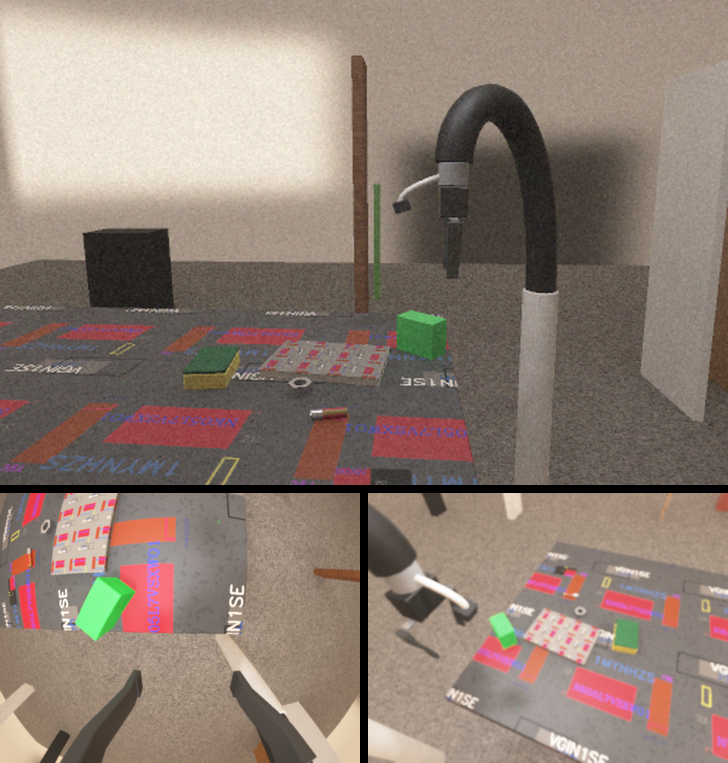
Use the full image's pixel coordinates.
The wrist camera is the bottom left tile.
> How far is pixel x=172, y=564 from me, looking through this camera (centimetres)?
23.1 centimetres
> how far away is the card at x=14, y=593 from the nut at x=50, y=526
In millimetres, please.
239 millimetres
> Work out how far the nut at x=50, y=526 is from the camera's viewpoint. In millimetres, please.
184 millimetres
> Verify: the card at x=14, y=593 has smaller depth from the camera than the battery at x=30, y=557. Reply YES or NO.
NO
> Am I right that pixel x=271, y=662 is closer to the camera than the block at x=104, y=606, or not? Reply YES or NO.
NO
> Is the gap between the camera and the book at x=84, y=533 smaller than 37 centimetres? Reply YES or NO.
YES
